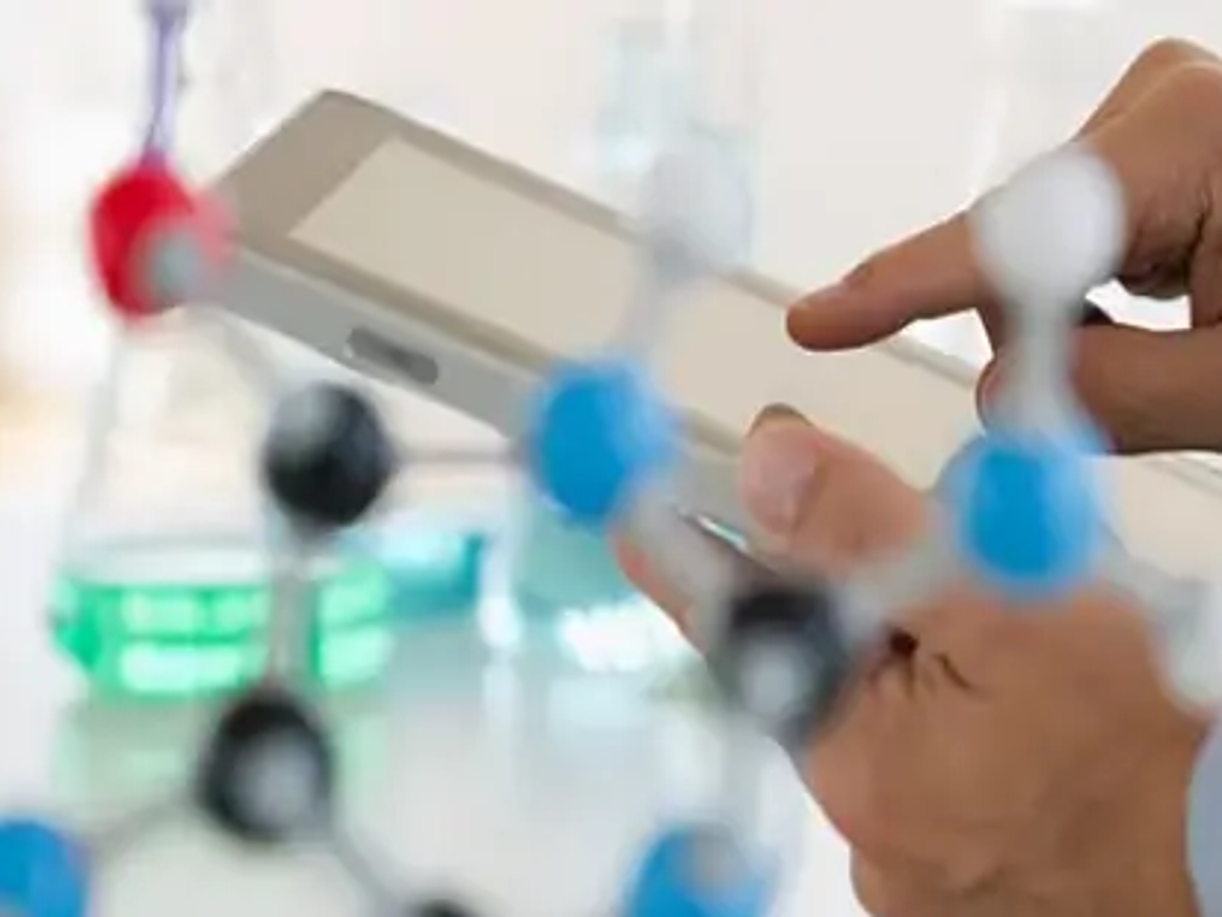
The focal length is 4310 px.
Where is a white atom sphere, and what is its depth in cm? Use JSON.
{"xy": [1051, 229], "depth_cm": 57.0}
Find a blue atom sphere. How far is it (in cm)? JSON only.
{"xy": [599, 442], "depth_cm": 58.7}
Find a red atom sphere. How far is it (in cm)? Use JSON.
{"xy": [146, 229], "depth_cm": 64.7}
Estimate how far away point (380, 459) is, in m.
0.615
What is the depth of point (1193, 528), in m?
0.953
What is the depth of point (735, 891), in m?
0.597
